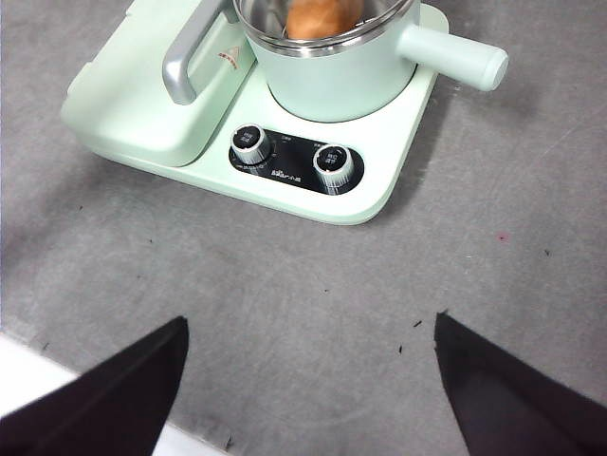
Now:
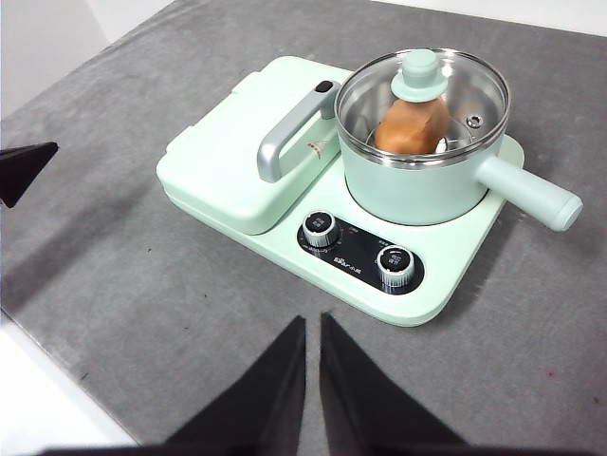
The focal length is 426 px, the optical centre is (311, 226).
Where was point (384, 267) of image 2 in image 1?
[323, 169]
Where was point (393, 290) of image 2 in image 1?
[336, 190]
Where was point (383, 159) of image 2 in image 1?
[300, 49]
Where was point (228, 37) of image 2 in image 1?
out of view
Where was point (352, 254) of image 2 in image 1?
[288, 163]
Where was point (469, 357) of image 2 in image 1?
[422, 240]
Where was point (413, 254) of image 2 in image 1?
[349, 149]
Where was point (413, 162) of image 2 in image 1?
[330, 46]
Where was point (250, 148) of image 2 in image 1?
[158, 71]
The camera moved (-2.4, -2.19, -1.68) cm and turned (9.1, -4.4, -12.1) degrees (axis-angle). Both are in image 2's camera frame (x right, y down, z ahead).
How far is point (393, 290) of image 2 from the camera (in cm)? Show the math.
In image 1: (336, 190)
Lens distortion: small
Without the rotation = (336, 190) rotated by (-9.1, 4.4, 12.1) degrees = (369, 267)
Parallax in x = 369 - 393 = -24 px
Pixels from centre = 369 - 311 = 58 px
Depth = (focal length * move right - pixels from centre * move ahead) / parallax = (426 * (-2.4) - 58 * (-1.68)) / (-24) = (-1022.4 - (-97.44)) / (-24) = -924.96 / (-24) = 38.5 cm
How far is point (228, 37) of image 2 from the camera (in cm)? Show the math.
In image 1: out of view, so can't triangulate
Depth by eye: about 82.7 cm
